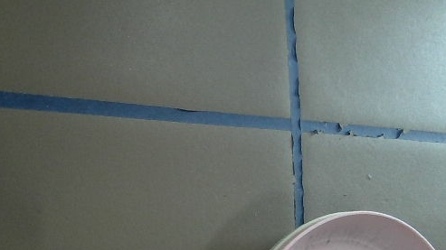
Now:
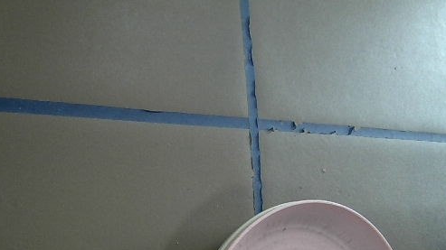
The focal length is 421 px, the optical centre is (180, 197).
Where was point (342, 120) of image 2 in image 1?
[390, 122]
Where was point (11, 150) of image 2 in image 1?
[37, 151]
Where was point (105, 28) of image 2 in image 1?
[140, 19]
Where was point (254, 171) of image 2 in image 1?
[296, 176]
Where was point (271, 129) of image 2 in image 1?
[315, 131]
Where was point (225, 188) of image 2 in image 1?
[265, 195]
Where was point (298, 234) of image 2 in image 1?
[342, 247]
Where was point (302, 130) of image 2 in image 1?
[348, 132]
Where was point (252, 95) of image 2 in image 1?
[295, 94]
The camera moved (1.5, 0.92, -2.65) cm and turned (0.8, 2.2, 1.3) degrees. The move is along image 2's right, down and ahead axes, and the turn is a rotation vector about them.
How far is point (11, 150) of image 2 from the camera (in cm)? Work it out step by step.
Match in image 1: (37, 151)
Lens distortion: small
Without the rotation = (37, 151) rotated by (-0.8, -2.2, -1.3) degrees = (18, 160)
Shift in y = 160 - 150 = 10 px
Pixels from centre = 160 - 197 = -37 px
Depth = (focal length * move down - pixels from centre * move ahead) / shift = (421 * 0.92 - (-37) * (-2.65)) / 10 = (387.32 - 98.05) / 10 = 289.27 / 10 = 28.9 cm
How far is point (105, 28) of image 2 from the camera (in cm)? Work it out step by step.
Match in image 1: (140, 19)
Lens distortion: small
Without the rotation = (140, 19) rotated by (-0.8, -2.2, -1.3) degrees = (120, 26)
Shift in x = 120 - 105 = 15 px
Pixels from centre = 120 - 180 = -60 px
Depth = (focal length * move right - pixels from centre * move ahead) / shift = (421 * 1.5 - (-60) * (-2.65)) / 15 = (631.5 - 159) / 15 = 472.5 / 15 = 31.5 cm
